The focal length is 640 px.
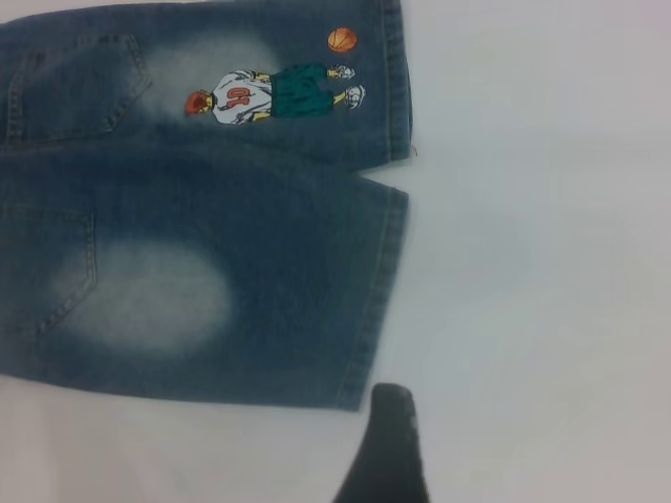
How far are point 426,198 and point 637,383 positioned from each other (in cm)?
20.2

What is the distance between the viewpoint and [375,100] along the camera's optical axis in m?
0.56

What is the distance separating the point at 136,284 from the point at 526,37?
395 millimetres

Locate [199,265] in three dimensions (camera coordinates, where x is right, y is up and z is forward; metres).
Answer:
(-0.106, -0.007, 0.520)

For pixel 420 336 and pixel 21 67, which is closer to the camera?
pixel 420 336

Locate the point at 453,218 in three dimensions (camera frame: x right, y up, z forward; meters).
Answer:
(0.098, 0.031, 0.505)

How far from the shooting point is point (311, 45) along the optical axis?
59.7 cm

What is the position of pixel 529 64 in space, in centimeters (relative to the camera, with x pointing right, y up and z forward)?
(17.1, 16.5, 54.9)

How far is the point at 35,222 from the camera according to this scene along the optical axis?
1.829 ft

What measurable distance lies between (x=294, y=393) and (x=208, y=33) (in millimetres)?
363

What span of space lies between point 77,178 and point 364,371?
12.15 inches

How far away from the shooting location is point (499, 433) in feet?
1.44

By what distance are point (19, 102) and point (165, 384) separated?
0.33 meters

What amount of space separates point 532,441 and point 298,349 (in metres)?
0.18

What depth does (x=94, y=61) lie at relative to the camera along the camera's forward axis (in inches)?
24.94

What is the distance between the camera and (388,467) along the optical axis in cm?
9.2

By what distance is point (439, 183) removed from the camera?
0.52 metres

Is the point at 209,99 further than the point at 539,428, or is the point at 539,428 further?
the point at 209,99

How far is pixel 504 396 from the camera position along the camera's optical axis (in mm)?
447

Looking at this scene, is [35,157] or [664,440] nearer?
[664,440]

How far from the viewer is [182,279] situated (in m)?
0.52
